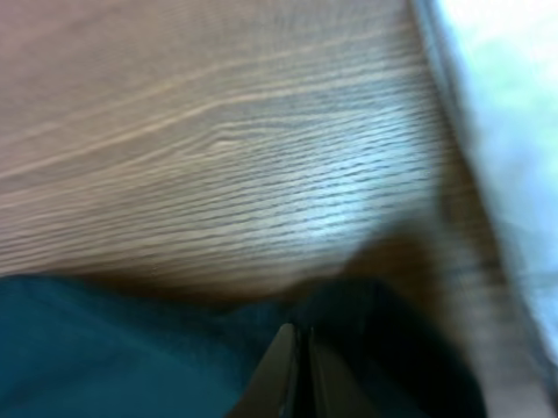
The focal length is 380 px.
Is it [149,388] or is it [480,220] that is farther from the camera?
[149,388]

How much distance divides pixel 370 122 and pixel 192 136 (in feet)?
0.329

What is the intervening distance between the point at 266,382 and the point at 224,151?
0.164 m

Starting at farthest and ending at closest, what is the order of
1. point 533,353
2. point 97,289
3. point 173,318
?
point 97,289 > point 173,318 > point 533,353

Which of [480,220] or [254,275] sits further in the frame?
[254,275]

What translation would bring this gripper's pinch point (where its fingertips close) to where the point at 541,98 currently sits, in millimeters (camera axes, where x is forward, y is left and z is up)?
(2, -65, 65)

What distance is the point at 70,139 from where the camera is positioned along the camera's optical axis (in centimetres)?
24.5

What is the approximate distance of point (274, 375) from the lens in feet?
0.218

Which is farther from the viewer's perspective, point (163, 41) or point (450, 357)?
point (163, 41)

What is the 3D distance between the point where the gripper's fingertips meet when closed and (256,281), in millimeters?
116

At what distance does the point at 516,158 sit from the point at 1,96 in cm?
30.3

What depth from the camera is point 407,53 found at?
0.602ft

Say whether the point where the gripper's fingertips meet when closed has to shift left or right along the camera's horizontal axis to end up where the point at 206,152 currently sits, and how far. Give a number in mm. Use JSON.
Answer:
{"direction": "left", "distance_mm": 47}

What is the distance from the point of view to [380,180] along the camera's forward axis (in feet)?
0.618

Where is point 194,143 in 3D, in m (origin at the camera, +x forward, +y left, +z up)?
(0.219, 0.048, 0.038)

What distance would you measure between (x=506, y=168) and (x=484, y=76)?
27 millimetres

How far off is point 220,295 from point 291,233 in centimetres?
5.5

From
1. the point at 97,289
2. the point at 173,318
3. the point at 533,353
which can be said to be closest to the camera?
the point at 533,353

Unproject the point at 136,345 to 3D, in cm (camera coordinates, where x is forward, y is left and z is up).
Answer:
(22.0, 8.1, -7.8)

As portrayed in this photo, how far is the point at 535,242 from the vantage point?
10.2 cm

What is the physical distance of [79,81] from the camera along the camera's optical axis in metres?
0.242

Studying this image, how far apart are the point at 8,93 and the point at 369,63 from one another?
0.235m

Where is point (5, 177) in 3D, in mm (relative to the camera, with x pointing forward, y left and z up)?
(261, 181, 21)

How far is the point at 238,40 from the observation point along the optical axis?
0.210 metres

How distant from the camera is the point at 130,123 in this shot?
23.1 cm

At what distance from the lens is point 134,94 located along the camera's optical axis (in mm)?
230

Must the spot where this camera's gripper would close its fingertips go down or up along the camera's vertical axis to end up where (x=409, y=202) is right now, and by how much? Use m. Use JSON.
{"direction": "up", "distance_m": 0.038}
